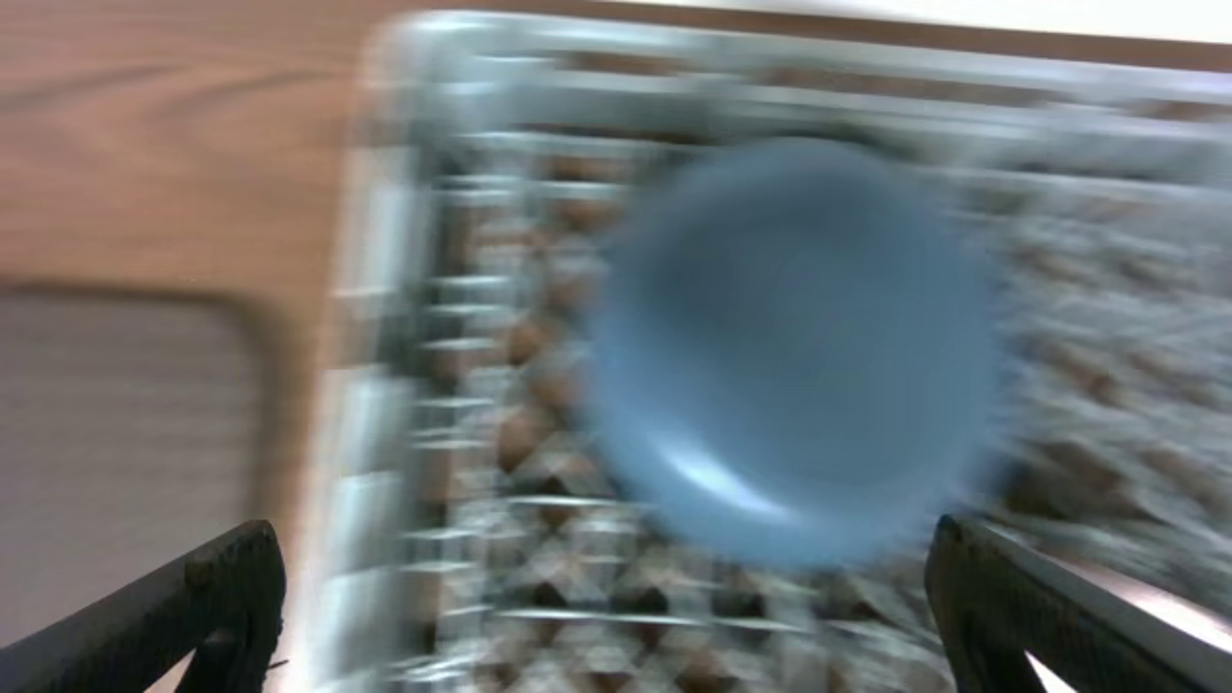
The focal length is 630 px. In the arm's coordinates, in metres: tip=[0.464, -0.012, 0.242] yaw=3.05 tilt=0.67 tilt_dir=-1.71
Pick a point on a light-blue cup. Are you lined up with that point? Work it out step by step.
Light-blue cup: at (797, 384)
Where the gripper would land if lowered straight down: (596, 516)
Offset right in the picture ≈ 0.080 m
Offset up in the picture ≈ 0.056 m
Picture right, in the arm's axes = (cos(yaw), sin(yaw)) = (cos(3.05), sin(3.05)) = (-0.996, 0.091)
Picture up, in the arm's axes = (-sin(yaw), cos(yaw)) = (-0.091, -0.996)
Move = offset right × picture right + offset up × picture up = 0.080 × (-0.996, 0.091) + 0.056 × (-0.091, -0.996) = (-0.085, -0.048) m
Goal = tip + move = (0.464, -0.012) + (-0.085, -0.048) = (0.379, -0.060) m
Distance to move = √((-0.085)² + (-0.048)²) = 0.098 m
Lined up (within 0.02 m)? 0.098 ≥ 0.02, so no
